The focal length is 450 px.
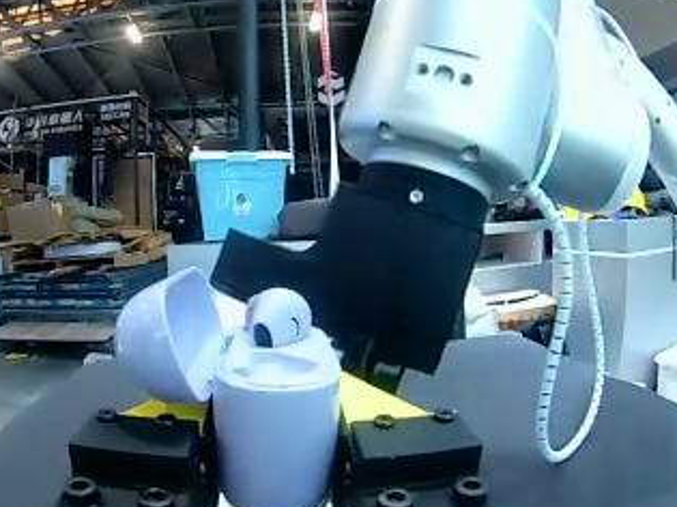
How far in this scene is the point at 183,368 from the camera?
8.6cm

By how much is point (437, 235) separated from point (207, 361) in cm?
10.9

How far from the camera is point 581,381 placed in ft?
1.522

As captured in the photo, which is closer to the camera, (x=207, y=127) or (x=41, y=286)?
(x=41, y=286)

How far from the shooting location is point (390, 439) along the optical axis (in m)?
0.083

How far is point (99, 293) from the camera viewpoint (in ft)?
8.546

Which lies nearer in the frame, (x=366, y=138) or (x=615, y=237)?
(x=366, y=138)

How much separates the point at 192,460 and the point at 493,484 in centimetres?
29.9

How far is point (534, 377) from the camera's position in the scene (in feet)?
1.661

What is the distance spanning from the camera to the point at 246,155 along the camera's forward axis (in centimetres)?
147.9

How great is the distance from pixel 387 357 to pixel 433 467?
0.100 metres

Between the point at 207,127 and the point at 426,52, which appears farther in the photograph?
the point at 207,127

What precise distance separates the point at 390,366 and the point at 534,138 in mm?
112

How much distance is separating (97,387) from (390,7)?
0.536m

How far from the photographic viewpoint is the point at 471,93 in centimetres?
16.4

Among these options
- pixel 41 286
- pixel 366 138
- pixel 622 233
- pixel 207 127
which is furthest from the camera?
pixel 207 127

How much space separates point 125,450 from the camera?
0.070 metres

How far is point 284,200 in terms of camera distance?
1522 millimetres

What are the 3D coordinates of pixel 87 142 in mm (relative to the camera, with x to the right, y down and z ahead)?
(-2990, -1288, 4694)

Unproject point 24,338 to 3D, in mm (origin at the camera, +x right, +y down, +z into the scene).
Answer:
(-1956, 603, 2345)

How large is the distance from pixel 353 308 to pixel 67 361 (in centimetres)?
287.7

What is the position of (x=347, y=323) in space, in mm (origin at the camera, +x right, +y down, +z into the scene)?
(4, 28, 179)

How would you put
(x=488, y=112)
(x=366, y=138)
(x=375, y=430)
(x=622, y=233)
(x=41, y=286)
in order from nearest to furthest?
(x=375, y=430) < (x=488, y=112) < (x=366, y=138) < (x=622, y=233) < (x=41, y=286)
